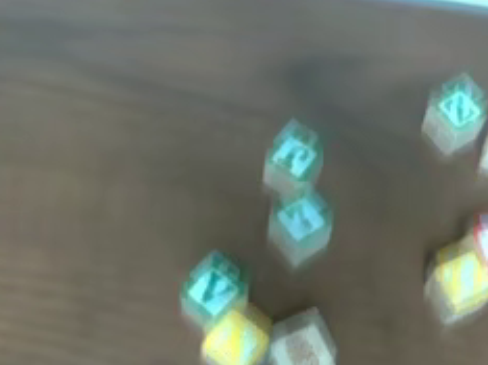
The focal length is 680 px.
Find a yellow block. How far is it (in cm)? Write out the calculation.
Position in the image: (238, 336)
Opposite edges: (215, 323), (261, 359)
Size in pixels = √((261 − 215)² + (359 − 323)²) = 58 px
Actual size ≈ 3.4 cm
Depth = focal length × actual size / size in pixels = 680 × 3.4 / 58 = 39.9 cm
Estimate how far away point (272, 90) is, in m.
0.507
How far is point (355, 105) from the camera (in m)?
0.503
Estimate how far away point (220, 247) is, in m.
0.451
